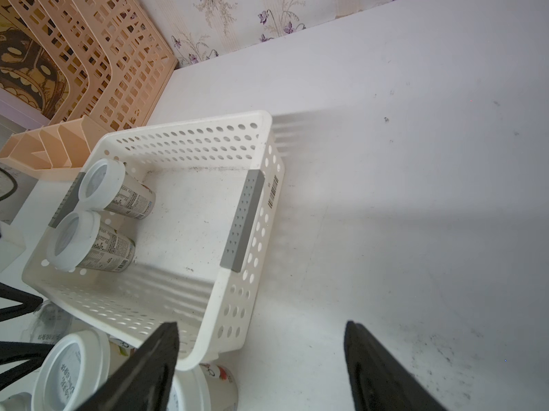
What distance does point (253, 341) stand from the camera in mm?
219

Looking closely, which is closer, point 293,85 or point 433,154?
point 433,154

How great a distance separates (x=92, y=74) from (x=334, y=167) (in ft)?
1.701

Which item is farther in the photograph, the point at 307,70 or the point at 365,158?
the point at 307,70

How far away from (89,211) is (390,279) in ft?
1.167

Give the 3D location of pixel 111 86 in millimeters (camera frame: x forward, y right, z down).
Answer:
(406, -305, -209)

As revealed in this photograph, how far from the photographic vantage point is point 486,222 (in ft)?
0.658

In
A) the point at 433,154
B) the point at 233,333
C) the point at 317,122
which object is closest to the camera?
the point at 233,333

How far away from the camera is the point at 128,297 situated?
0.293m

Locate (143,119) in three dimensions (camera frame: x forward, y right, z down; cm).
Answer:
(47.3, -28.2, -17.3)

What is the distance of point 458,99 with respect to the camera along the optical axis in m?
0.254

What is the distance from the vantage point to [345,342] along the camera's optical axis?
0.100 metres

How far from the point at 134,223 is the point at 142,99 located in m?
0.272

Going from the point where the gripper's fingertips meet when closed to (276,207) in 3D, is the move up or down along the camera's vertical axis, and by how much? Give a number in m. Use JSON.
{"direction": "up", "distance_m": 0.048}

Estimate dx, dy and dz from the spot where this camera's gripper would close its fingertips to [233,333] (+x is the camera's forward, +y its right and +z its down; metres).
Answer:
(0.096, -0.028, 0.049)

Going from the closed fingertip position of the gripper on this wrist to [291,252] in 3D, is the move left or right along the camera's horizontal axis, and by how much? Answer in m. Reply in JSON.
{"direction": "right", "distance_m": 0.024}

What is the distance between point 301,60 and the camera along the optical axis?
0.377 metres

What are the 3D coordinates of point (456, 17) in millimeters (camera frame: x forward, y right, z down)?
(302, 223, -216)

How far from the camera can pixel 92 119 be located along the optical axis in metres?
0.377

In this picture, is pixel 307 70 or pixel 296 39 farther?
pixel 296 39

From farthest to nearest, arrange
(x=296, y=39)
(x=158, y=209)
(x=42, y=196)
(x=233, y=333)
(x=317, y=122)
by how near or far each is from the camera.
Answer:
(x=42, y=196) → (x=296, y=39) → (x=158, y=209) → (x=317, y=122) → (x=233, y=333)

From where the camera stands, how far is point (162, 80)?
0.510 metres

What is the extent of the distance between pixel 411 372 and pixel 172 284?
0.248m

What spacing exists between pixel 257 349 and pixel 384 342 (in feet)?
0.352

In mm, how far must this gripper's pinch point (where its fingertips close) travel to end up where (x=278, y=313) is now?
136

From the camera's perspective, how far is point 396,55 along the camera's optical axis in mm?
310

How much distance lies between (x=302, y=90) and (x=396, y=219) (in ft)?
0.723
